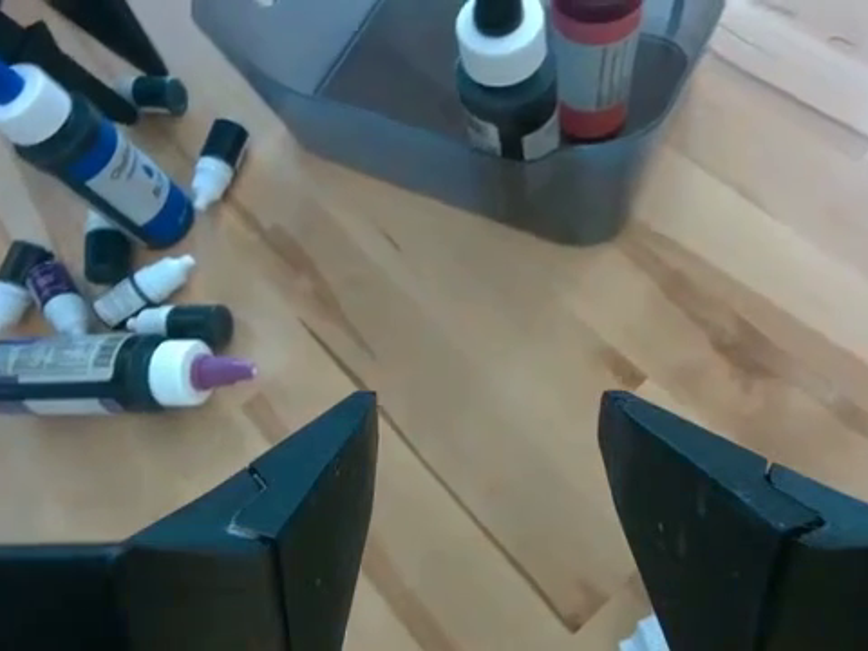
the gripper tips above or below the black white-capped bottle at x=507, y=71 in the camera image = below
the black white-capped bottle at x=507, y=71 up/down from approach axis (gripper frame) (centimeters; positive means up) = 7
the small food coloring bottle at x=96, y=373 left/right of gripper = left
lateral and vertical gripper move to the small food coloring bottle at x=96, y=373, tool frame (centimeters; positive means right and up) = (-15, -4)
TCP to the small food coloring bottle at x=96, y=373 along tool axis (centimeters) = 12
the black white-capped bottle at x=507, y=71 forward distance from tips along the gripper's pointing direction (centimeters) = 10
